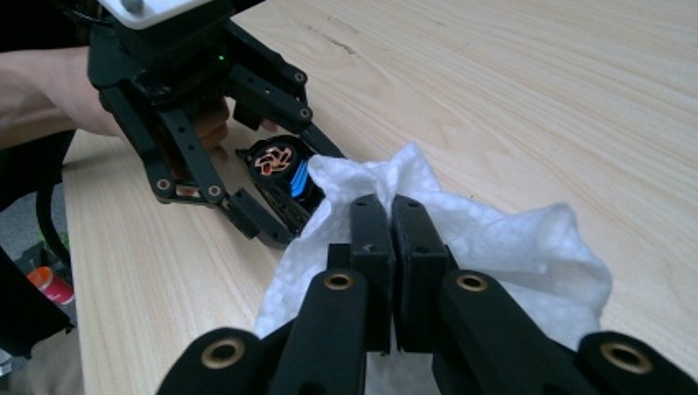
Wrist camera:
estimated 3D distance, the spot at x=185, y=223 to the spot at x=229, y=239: 0.04 m
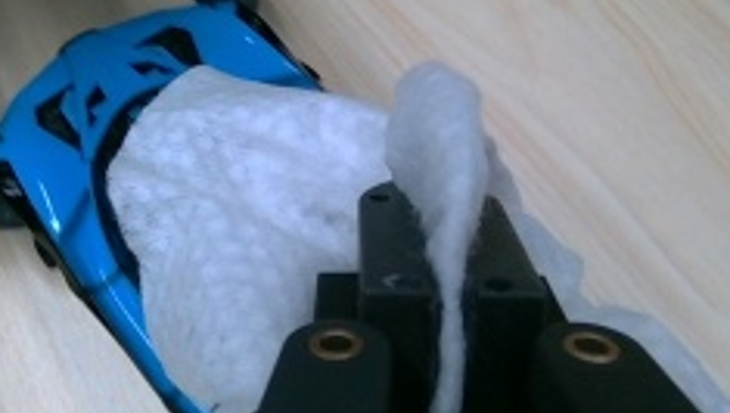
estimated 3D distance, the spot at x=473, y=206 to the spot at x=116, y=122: 0.09 m
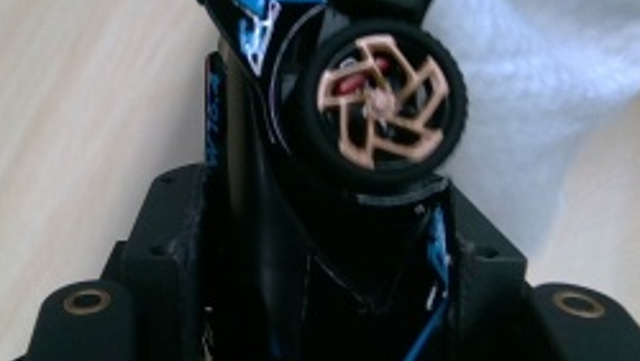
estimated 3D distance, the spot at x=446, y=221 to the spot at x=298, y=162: 0.02 m
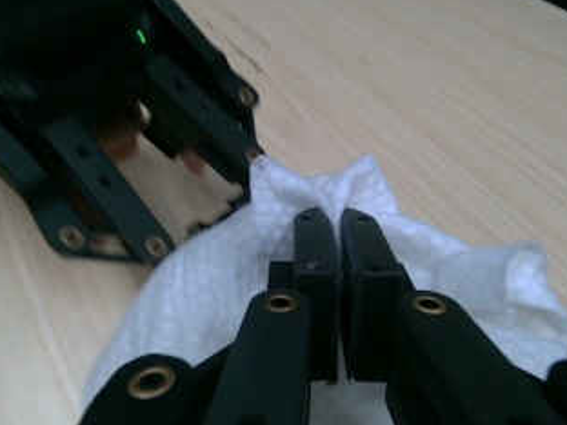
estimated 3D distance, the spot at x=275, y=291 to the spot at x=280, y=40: 0.30 m
